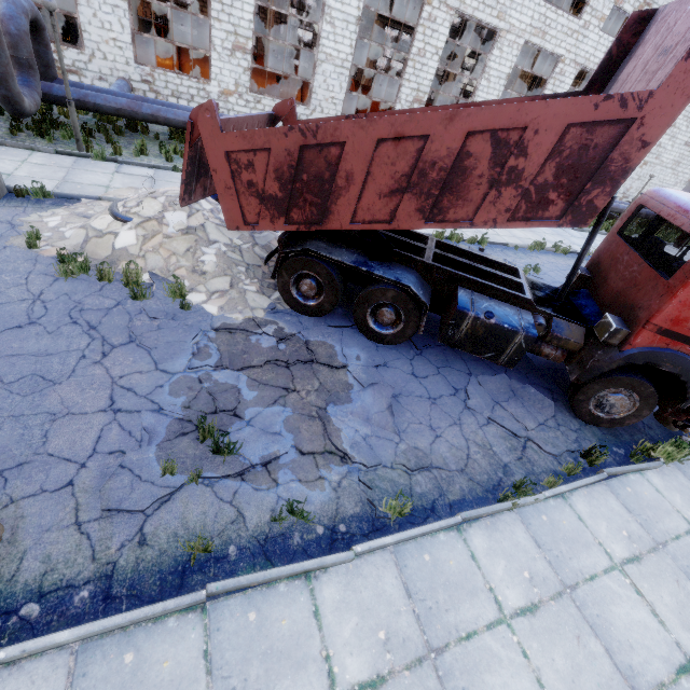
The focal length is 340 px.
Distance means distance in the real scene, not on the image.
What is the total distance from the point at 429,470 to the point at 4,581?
463 cm

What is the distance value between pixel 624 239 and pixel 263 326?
7.51 metres

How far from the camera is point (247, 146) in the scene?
5.17m

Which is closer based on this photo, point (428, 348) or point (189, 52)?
point (428, 348)

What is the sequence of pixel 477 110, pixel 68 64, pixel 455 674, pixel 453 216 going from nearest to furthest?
pixel 455 674
pixel 477 110
pixel 453 216
pixel 68 64

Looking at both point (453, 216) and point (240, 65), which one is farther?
point (240, 65)

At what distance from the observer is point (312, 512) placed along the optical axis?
4.11 metres

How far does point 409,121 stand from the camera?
175 inches

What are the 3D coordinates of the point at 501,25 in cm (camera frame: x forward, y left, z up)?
(1703, -774, 1578)

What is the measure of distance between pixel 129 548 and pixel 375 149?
18.1 feet

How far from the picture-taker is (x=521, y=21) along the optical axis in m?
17.2

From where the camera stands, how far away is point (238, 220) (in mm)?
5906

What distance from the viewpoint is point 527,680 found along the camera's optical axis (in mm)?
3404

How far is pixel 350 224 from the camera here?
214 inches

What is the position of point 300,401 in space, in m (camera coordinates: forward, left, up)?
(5.33, 0.69, -0.87)

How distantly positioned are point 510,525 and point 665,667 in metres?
1.92

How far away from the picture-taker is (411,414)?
5.70 m

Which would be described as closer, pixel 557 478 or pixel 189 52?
pixel 557 478

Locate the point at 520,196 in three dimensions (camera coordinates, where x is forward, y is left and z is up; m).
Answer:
(4.59, -2.33, 1.97)

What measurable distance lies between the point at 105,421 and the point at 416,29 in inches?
816

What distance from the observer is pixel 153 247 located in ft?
22.2

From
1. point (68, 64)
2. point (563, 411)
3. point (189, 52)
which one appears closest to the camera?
point (563, 411)

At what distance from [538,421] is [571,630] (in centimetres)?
322
